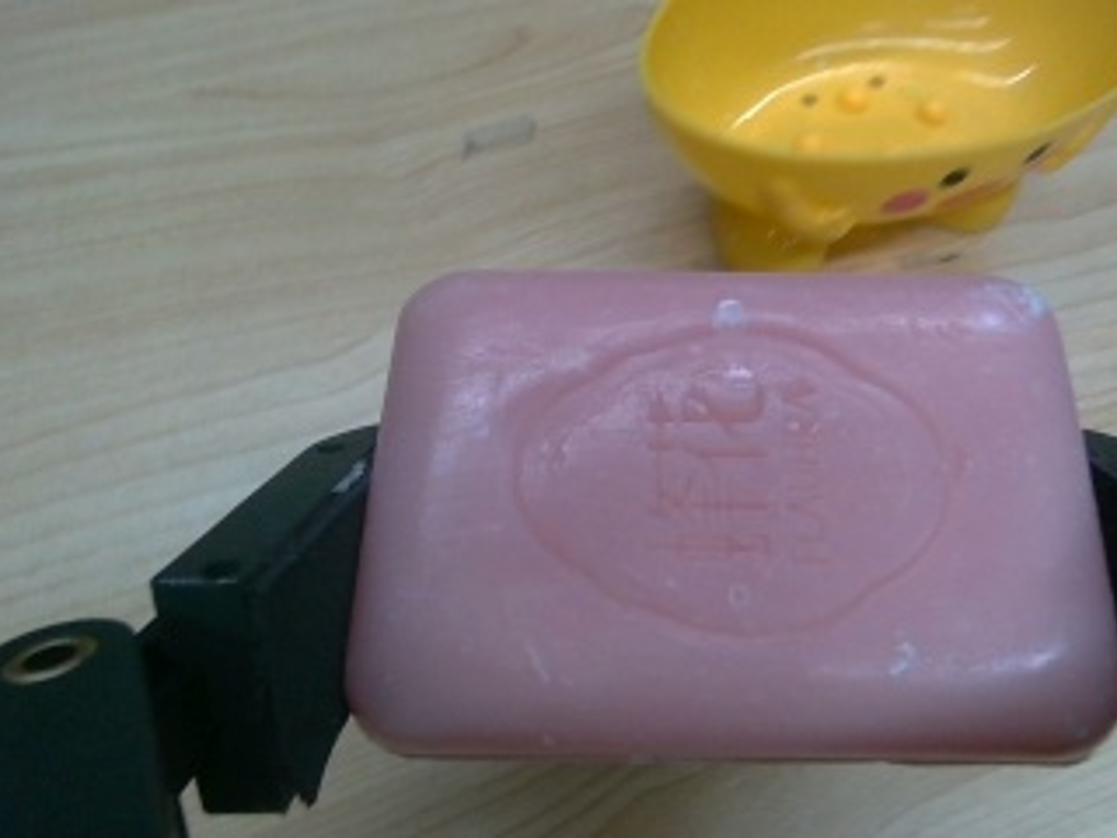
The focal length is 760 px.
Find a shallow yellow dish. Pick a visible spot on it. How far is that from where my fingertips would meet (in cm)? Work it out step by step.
Where the fingertips would meet: at (711, 462), depth ≈ 11.2 cm
Shallow yellow dish: at (856, 113), depth ≈ 19.0 cm
Ahead = object depth - fingertip depth = 19.0 - 11.2 = 7.8 cm
Right of the fingertips ≈ 4.4 cm
Down from the fingertips ≈ -8.3 cm
Total distance = √(ahead² + right² + down²) = √(7.8² + 4.4² + (-8.3)²) = 12.2 cm
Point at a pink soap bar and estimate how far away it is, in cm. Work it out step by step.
Position in the image: (731, 528)
Opposite edges: (369, 513), (1095, 519)
Apparent size = √((1095 - 369)² + (519 - 513)²) = 726 px
Actual size ≈ 7.4 cm
Distance = focal length × actual size / apparent size = 760 × 7.4 / 726 = 7.7 cm
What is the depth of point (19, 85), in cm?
21.5
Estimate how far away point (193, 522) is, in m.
0.167
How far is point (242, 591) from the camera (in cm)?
6.2
